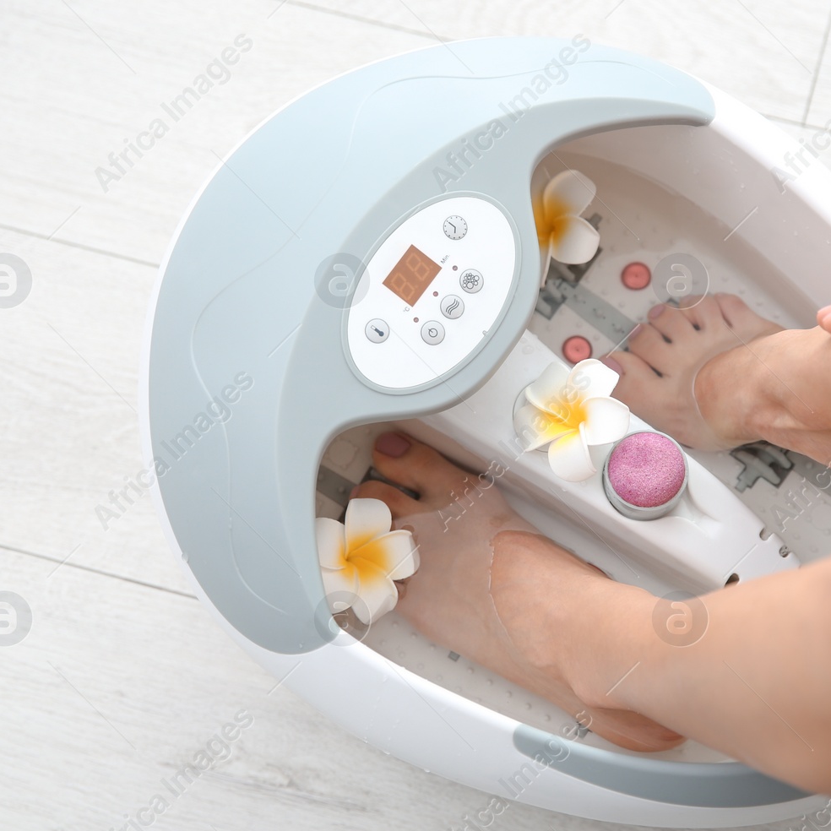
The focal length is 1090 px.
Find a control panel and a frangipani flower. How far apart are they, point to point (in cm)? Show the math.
Control panel: pixel (431, 292), depth: about 55.6 cm
Frangipani flower: pixel (363, 558), depth: about 60.3 cm
Offset in the image plane: about 14.6 cm
Depth offset = 60.3 - 55.6 = 4.7 cm
Straight-line distance = sqrt(offset in the image plane^2 + depth offset^2) = sqrt(14.6^2 + 4.7^2) = 15.3 cm
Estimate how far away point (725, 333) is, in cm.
66.7
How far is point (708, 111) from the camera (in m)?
0.577
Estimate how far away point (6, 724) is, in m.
0.677
